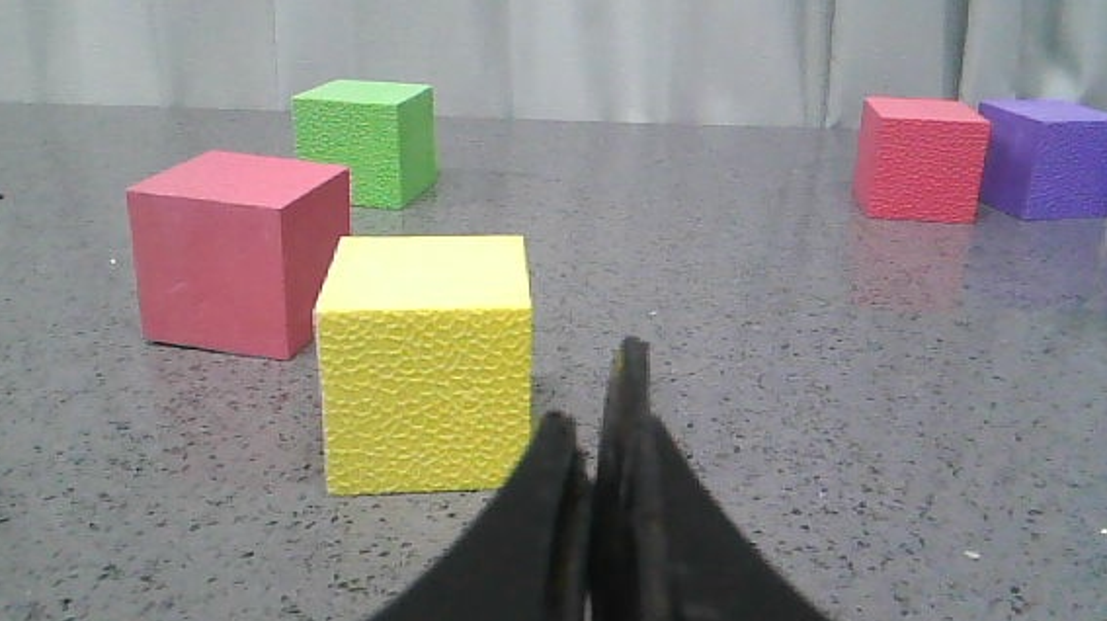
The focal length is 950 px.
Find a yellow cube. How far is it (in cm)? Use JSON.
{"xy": [424, 360], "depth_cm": 27.1}
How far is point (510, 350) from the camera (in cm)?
27.4
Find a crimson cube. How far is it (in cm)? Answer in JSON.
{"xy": [237, 252], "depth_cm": 35.0}
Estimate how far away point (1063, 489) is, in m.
0.30
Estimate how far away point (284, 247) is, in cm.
34.7
